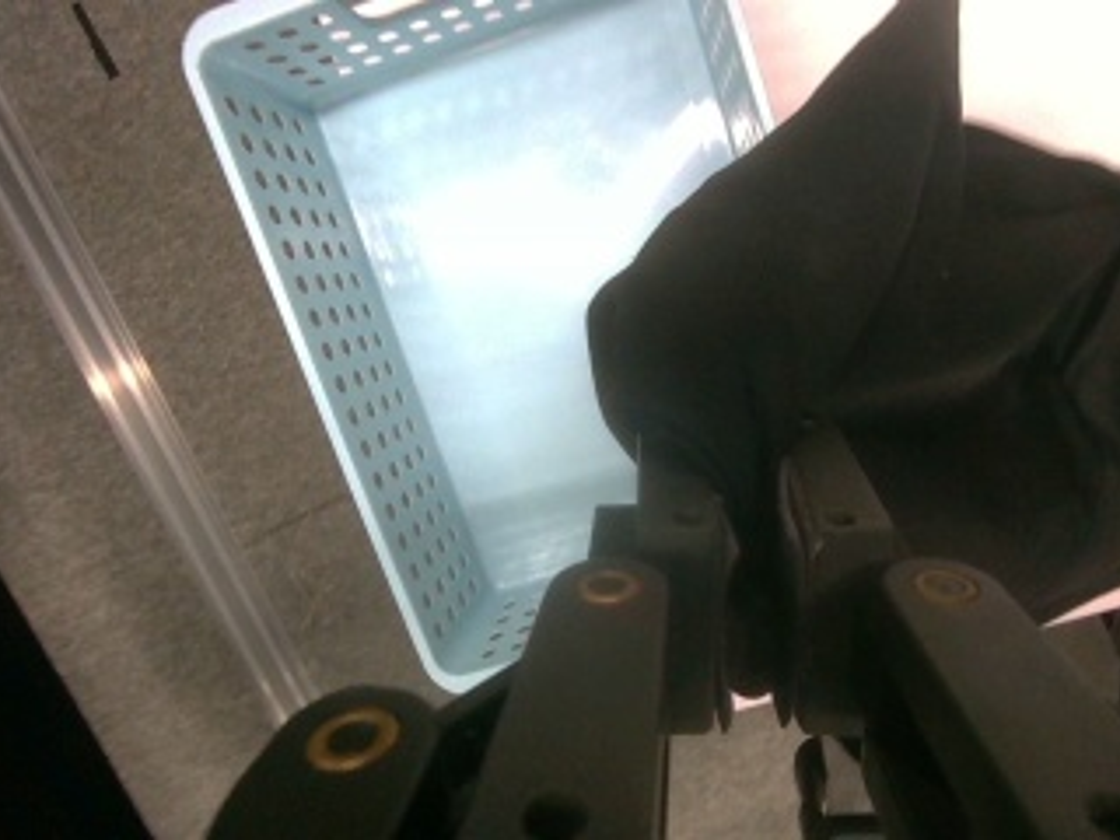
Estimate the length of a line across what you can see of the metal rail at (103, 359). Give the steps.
Physical size ≈ 8.7 cm
Endpoints: (82, 371), (135, 343)
Size in the image = √((135 − 82)² + (371 − 343)²) = 60 px
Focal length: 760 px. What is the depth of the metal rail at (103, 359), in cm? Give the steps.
Distance from the camera = focal length × physical size ÷ size in the image = 760 × 8.7 ÷ 60 = 110.2 cm
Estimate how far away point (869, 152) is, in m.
0.122
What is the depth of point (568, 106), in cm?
36.4
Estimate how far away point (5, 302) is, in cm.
104.9
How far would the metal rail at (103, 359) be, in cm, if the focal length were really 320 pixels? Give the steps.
Distance from the camera = focal length × physical size ÷ size in the image = 320 × 8.7 ÷ 60 = 46.4 cm
